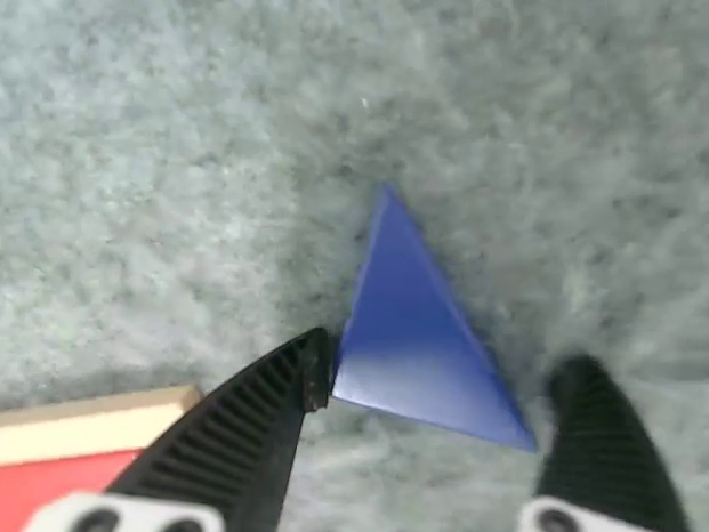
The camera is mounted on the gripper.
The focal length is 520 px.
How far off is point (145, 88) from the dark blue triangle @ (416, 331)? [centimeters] 7.6 cm
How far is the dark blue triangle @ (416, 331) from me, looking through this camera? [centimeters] 10.9 cm
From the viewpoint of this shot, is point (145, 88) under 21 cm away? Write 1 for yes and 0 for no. 1
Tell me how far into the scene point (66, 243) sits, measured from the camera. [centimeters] 12.1 cm
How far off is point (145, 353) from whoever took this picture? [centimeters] 12.7 cm
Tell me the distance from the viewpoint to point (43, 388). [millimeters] 134 mm
